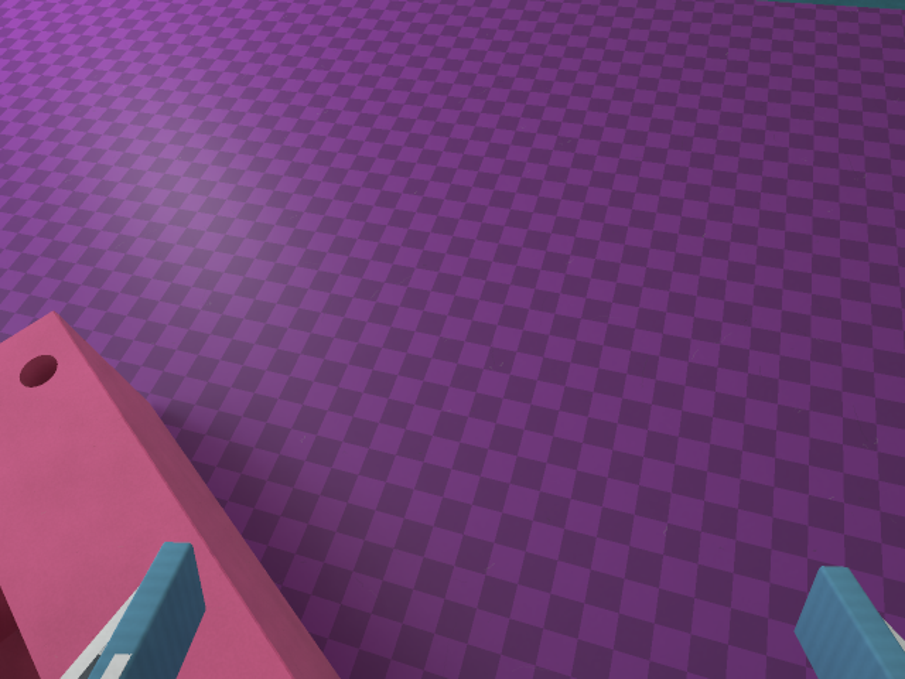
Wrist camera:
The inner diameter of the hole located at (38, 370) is 14mm.
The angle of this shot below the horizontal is 56°.
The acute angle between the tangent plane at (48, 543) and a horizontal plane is 0°.
